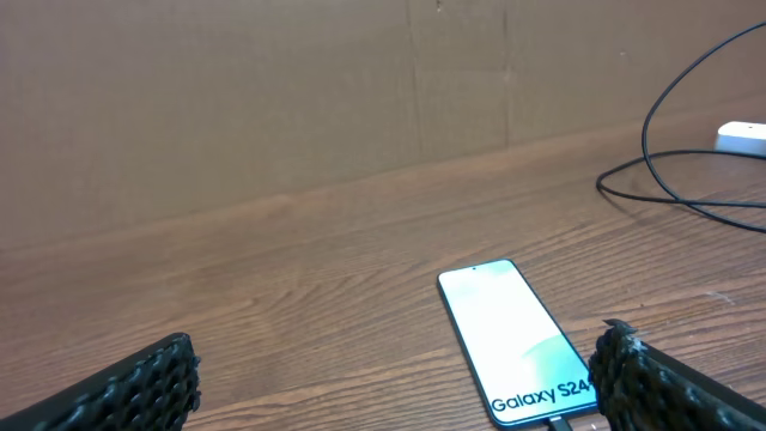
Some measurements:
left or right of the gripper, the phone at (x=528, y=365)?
Hmm, right.
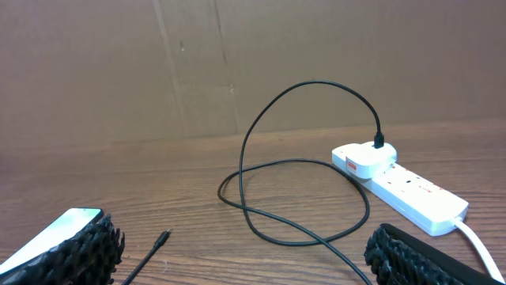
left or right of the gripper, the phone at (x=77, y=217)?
Hmm, left.
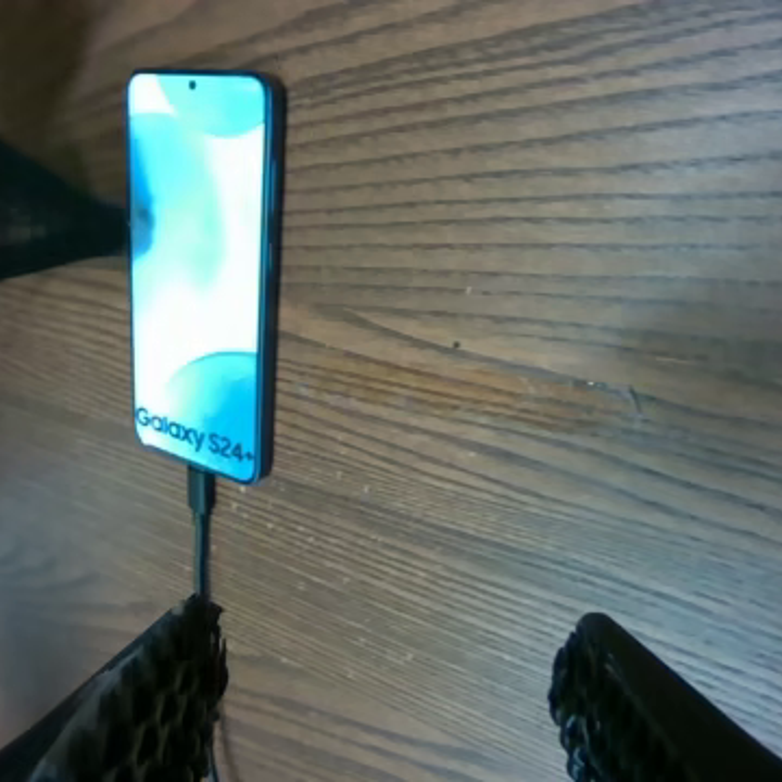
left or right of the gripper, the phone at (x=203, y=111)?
Hmm, left.
